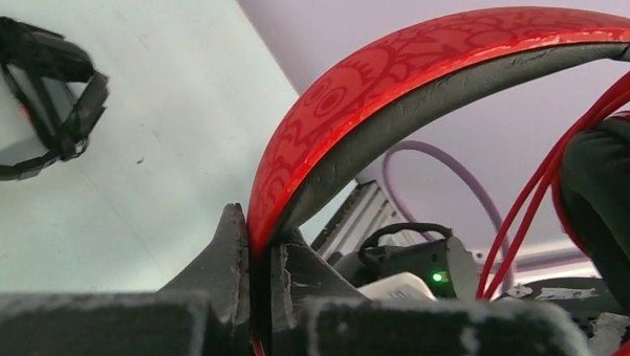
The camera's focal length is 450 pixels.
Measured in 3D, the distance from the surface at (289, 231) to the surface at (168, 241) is 46.0 cm.
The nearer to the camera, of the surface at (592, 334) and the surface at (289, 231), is the surface at (289, 231).
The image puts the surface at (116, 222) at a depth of 49.2 cm.
